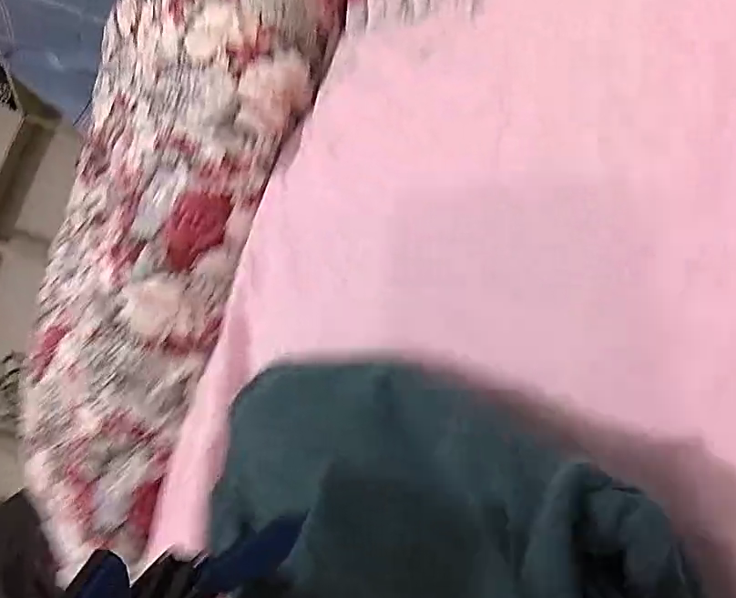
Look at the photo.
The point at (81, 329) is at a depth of 50.1 cm.
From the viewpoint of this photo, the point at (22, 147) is 199.5 cm away.
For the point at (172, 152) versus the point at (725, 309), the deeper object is the point at (172, 152).
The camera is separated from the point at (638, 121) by 17.0 cm.
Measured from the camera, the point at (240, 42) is 48.8 cm away.
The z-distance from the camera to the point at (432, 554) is 15.6 cm.
